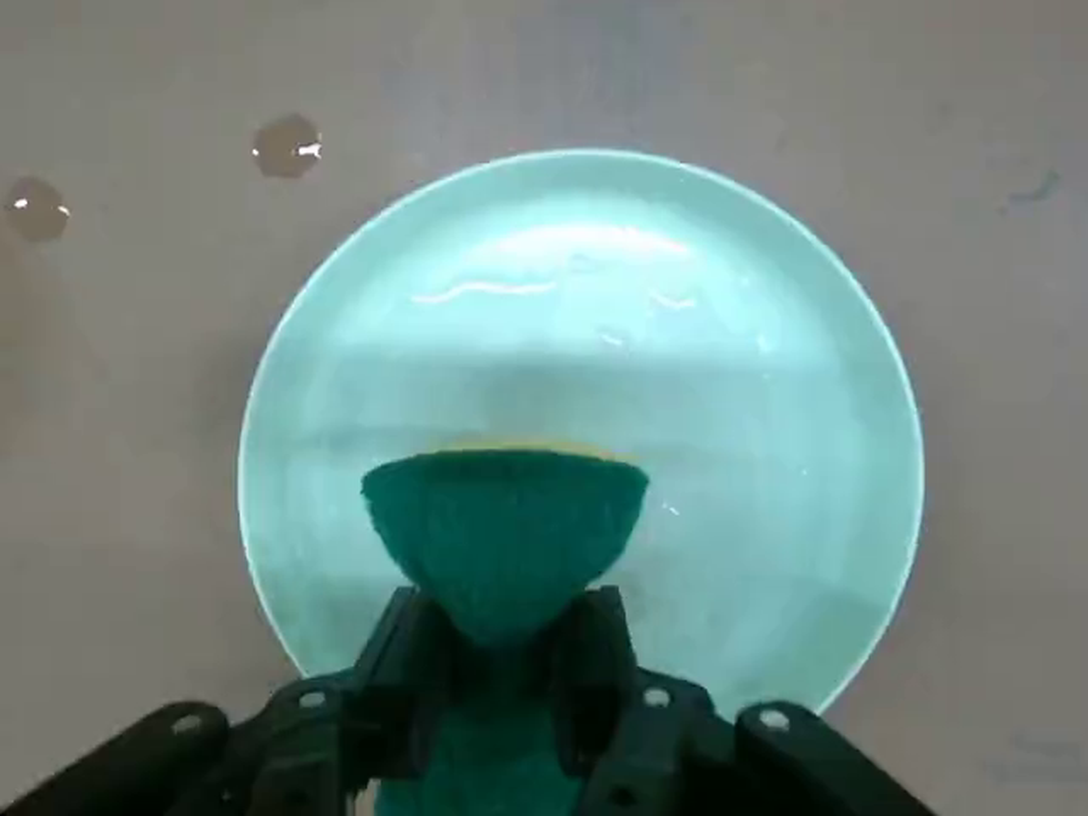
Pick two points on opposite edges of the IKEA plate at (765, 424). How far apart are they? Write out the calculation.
Physical size ≈ 17.6 cm
Edge pixels: (250, 391), (920, 456)
Apparent size = √((920 - 250)² + (456 - 391)²) = 673 px
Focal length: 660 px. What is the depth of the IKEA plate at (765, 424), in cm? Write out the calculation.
Distance from the camera = focal length · physical size / apparent size = 660 · 17.6 / 673 = 17.3 cm
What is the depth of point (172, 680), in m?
0.204
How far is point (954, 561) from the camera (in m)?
0.197
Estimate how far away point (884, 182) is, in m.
0.179
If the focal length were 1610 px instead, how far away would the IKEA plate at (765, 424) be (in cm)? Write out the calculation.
Distance from the camera = focal length · physical size / apparent size = 1610 · 17.6 / 673 = 42.1 cm
